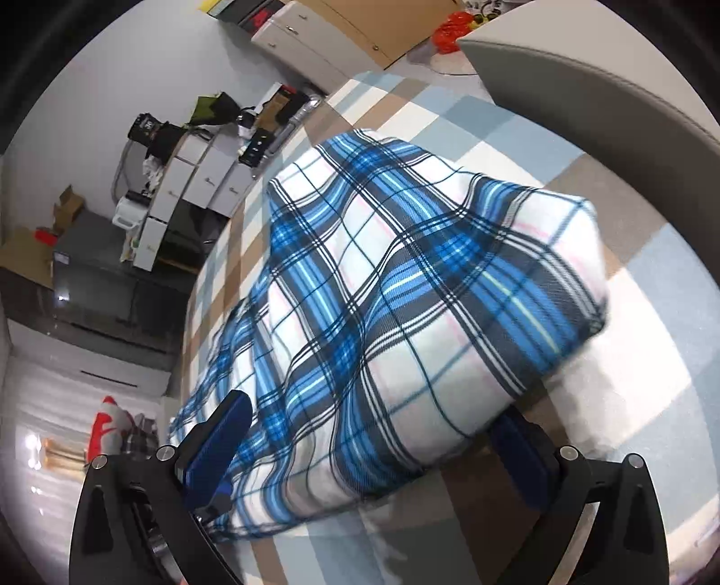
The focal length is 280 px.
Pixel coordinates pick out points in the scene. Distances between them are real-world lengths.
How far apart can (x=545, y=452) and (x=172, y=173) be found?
1614 mm

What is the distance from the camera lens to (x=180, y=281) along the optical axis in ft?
5.45

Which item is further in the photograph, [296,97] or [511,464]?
[296,97]

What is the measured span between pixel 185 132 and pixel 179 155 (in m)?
0.15

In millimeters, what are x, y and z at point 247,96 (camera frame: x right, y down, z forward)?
(-700, -1265, 1181)

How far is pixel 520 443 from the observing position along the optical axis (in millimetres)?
72

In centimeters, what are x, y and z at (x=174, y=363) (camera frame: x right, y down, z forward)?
(-197.3, 53.5, 236.1)

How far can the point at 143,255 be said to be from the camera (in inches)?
50.97

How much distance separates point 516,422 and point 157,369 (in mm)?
3218

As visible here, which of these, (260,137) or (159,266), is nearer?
(260,137)

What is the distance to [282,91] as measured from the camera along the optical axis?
96.9 centimetres

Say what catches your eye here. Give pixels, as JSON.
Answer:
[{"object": "grey padded rail", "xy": [585, 90]}, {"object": "cloth", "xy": [405, 293]}, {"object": "cover", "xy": [653, 405]}]

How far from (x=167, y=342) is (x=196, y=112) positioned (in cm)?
201.4

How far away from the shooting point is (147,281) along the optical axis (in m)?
1.45

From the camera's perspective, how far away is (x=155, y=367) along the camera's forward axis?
2.28 metres

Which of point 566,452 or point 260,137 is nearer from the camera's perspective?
point 566,452

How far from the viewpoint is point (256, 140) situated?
922 mm

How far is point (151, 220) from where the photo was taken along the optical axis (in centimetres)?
116.7
